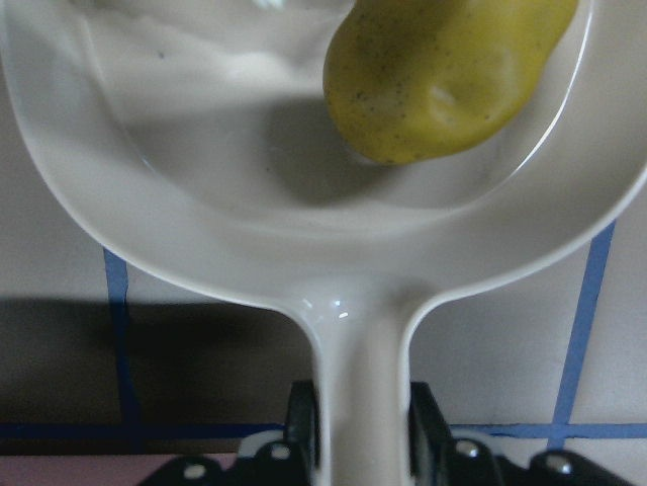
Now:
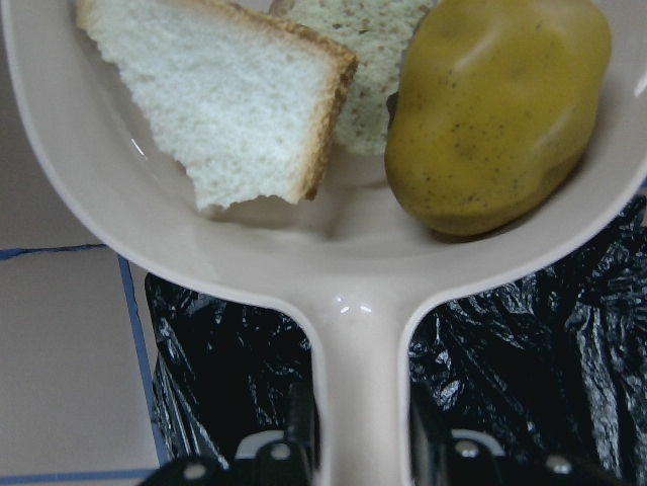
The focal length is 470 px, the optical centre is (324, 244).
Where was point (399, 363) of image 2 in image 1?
moved
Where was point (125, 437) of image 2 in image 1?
out of view
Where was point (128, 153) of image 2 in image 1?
out of view
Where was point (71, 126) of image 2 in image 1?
out of view
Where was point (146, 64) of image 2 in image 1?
out of view
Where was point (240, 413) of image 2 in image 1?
out of view
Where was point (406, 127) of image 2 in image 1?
out of view
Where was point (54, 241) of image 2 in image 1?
out of view
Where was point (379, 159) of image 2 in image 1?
out of view
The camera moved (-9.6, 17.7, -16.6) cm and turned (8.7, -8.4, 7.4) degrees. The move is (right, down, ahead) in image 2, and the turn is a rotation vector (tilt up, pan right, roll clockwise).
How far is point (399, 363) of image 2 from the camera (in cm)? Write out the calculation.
In image 1: it moved, so can't triangulate
Estimated depth ≈ 14.9 cm
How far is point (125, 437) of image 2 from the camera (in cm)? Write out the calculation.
In image 1: out of view, so can't triangulate
Estimated depth ≈ 46.7 cm
